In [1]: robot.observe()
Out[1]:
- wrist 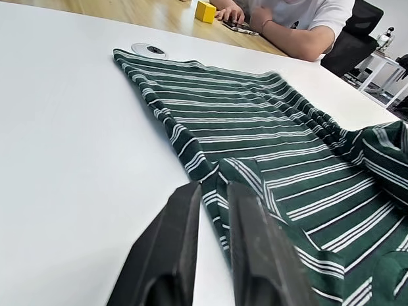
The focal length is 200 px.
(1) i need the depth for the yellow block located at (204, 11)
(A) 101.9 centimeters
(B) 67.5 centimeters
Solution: B
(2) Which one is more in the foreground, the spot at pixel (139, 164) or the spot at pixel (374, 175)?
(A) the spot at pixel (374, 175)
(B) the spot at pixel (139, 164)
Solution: B
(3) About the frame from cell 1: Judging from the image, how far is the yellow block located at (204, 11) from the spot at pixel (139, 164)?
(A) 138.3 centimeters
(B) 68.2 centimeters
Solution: B
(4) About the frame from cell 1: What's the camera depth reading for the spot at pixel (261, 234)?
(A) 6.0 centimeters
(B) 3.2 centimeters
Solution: A
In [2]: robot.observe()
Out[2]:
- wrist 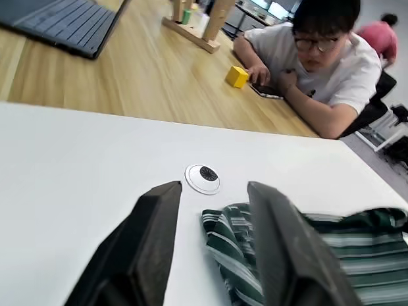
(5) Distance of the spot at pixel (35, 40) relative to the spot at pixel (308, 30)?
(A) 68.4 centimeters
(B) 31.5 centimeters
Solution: A
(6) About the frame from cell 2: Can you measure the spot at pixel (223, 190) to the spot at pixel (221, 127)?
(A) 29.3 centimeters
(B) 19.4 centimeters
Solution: B
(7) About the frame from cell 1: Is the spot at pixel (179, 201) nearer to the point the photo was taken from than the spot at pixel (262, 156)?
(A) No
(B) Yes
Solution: B
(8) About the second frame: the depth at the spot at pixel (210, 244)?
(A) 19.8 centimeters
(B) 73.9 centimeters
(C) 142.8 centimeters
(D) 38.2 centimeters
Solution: A
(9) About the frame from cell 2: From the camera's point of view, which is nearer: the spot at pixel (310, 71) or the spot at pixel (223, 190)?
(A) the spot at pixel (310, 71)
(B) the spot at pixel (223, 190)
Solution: B
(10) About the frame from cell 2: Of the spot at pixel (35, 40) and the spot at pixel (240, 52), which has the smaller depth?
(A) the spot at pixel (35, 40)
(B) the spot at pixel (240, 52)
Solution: A
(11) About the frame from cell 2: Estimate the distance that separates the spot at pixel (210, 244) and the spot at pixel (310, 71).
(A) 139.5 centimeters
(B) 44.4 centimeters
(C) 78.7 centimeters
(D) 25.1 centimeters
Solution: C
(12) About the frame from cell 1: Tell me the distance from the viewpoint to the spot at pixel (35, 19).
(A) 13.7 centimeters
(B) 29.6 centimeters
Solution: B
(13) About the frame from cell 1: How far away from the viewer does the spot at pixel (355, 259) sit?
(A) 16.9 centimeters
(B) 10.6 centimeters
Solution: A
